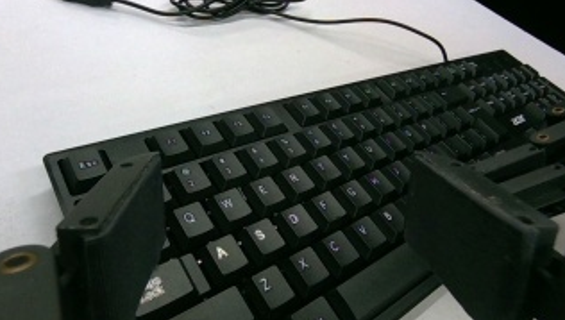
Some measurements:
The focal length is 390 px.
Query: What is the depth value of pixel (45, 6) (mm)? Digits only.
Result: 246
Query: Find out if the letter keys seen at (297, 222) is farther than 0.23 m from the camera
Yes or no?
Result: No
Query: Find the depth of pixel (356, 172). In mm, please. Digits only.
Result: 203
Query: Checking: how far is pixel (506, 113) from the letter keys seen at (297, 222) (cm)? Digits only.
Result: 22.7
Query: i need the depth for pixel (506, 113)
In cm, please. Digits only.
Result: 30.9
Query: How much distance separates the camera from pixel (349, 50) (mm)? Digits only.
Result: 338
